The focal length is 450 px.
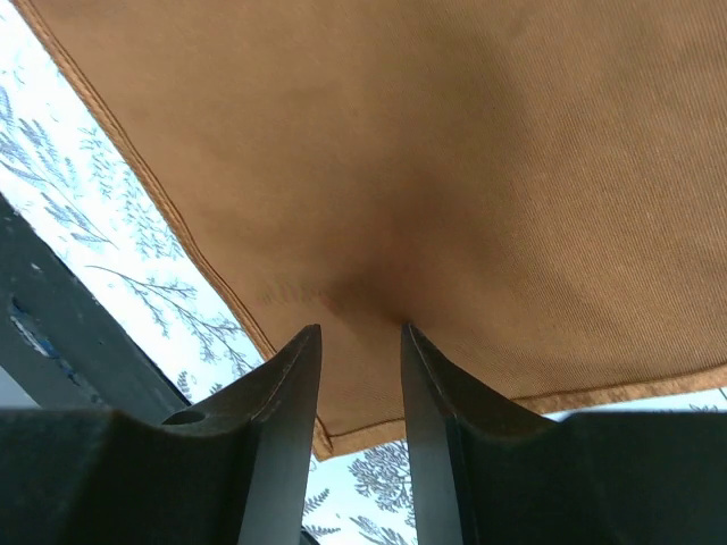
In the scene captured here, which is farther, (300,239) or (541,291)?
(300,239)

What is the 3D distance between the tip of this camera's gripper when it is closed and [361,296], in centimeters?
1.5

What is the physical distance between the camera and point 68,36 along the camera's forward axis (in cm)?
15.4

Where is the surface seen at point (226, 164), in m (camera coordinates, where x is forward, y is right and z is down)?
(0.153, -0.047, -0.039)

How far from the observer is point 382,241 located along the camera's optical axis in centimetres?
14.5

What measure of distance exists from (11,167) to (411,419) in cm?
20.5

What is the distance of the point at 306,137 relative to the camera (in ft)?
0.46

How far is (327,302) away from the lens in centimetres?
16.4

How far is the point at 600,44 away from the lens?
102 millimetres

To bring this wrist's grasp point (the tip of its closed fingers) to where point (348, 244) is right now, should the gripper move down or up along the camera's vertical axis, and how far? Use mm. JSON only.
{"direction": "up", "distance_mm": 30}

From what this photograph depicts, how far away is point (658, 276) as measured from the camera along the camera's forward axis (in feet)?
0.39

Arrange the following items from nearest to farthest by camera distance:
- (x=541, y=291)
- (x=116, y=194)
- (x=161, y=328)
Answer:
(x=541, y=291) → (x=116, y=194) → (x=161, y=328)

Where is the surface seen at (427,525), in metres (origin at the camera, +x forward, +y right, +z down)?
(0.086, 0.012, 0.048)

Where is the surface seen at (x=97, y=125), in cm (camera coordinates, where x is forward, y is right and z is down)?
(16.7, -10.1, -5.8)

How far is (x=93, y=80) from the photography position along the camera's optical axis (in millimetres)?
158

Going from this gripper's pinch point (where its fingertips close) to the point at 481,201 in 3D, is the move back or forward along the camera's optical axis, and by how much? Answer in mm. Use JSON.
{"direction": "back", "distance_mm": 21}

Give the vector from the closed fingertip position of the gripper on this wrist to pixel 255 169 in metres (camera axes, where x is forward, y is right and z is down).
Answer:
(0.001, -0.035, -0.056)

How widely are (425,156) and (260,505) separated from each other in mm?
99

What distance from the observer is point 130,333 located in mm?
215

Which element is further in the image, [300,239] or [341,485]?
[341,485]

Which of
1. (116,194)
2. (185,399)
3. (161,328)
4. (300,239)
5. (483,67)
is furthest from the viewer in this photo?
(185,399)

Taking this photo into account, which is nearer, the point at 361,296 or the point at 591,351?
the point at 591,351

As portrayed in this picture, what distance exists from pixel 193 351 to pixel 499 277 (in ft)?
0.46

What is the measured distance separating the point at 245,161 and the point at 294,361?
7.7cm

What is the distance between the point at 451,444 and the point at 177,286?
157mm

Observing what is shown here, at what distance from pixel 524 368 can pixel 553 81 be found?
0.286 feet

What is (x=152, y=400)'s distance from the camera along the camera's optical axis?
0.24m
